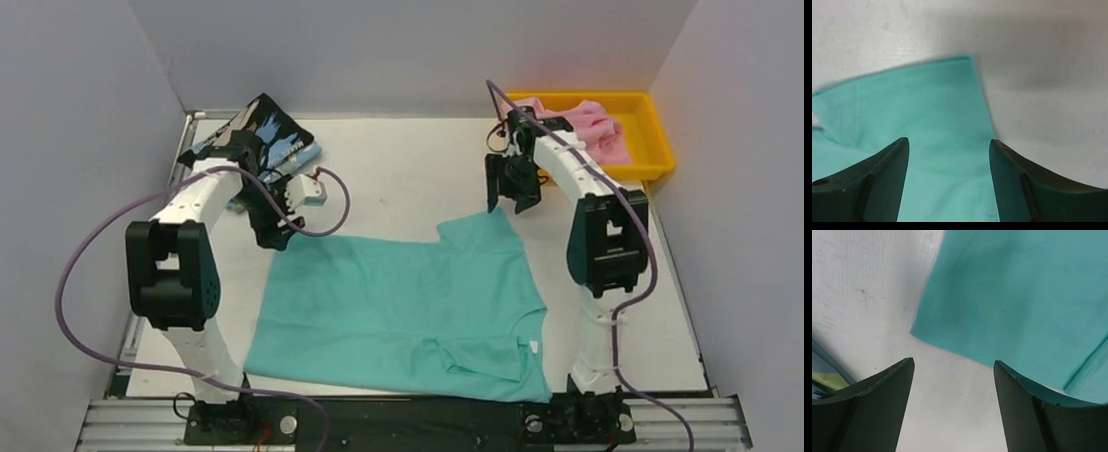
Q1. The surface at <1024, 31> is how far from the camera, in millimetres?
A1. 154

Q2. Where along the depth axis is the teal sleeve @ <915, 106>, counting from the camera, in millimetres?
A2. 197

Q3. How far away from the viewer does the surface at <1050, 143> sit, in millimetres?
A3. 209

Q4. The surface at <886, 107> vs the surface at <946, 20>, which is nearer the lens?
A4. surface at <946, 20>

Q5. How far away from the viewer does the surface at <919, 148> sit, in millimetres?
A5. 227

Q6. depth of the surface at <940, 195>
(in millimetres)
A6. 272

